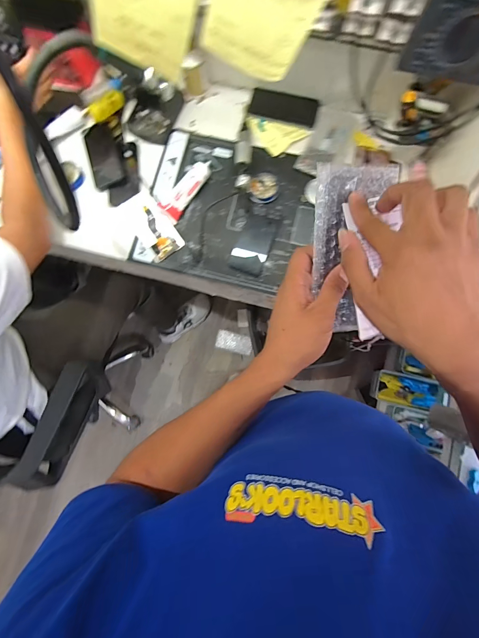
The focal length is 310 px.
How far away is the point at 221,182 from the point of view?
0.704 meters

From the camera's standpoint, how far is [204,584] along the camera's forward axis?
0.159 metres

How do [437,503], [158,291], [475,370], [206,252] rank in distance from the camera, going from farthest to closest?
[158,291] → [206,252] → [475,370] → [437,503]

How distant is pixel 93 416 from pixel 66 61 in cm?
94.5

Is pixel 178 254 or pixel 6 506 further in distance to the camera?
pixel 6 506

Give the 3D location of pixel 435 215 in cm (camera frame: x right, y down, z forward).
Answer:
(15.5, -8.2, 24.5)

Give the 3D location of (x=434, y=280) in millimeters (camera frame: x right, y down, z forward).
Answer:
(154, -30, 243)

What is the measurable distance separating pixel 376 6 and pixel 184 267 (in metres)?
0.499

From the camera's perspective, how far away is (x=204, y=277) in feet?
2.256

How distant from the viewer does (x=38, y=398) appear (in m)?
0.785

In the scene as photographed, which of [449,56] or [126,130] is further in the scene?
[126,130]

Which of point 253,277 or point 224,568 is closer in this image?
point 224,568

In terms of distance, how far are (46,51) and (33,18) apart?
0.371 meters

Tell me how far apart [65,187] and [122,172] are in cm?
39.2

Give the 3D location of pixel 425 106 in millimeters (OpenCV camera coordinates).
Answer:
(325, -371, 538)

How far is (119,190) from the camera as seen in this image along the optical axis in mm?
690

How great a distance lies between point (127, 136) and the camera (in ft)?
2.329

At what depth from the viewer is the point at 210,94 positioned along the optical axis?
0.727 m

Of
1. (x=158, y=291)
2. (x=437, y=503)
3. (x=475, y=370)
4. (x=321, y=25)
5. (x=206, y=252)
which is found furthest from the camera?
(x=158, y=291)

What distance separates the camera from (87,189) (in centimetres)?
69.4

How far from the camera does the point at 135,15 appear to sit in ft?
1.091

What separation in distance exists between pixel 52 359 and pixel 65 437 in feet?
0.717

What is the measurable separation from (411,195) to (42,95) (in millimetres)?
786
